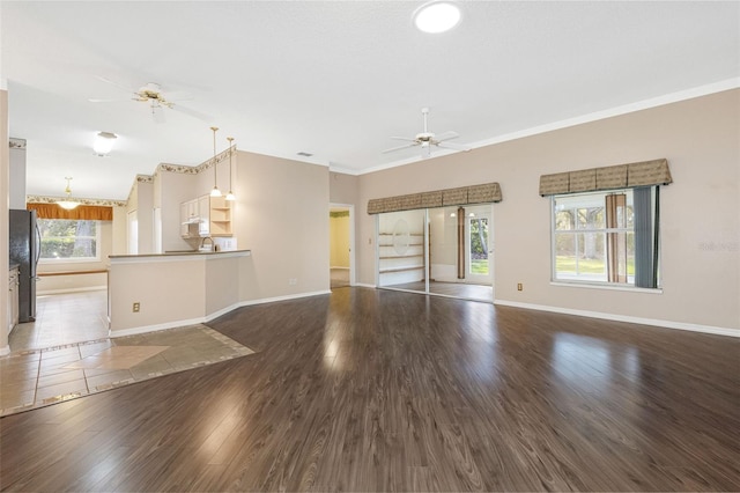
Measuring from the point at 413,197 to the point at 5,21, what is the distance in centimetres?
594

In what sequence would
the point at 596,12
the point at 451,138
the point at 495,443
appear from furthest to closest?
the point at 451,138 > the point at 596,12 > the point at 495,443

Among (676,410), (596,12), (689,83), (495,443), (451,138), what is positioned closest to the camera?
(495,443)

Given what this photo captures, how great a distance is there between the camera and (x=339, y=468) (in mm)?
1640

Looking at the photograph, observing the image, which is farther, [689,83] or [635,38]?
[689,83]

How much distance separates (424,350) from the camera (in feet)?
11.3

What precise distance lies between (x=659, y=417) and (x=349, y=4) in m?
3.60

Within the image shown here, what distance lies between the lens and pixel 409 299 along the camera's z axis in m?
6.51

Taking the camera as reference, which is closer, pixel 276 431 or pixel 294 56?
pixel 276 431

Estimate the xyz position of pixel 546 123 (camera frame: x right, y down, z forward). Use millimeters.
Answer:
(2771, -1935, 5102)

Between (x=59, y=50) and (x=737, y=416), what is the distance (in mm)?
6074

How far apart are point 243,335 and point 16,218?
368cm

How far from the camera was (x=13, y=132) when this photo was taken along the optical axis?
4949mm

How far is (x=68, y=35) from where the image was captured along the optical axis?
9.18 ft

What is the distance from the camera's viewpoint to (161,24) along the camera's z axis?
2682 mm

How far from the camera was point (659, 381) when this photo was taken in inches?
104

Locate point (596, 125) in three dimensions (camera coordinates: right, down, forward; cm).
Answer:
(329, -176, 472)

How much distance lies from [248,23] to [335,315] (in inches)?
151

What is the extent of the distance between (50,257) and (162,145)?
6900mm

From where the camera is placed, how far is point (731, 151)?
12.5ft

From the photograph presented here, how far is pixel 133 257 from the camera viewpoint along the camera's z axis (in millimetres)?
4086

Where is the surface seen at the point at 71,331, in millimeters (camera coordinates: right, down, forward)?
(-3917, 1114, 4254)

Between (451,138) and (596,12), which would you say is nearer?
(596,12)
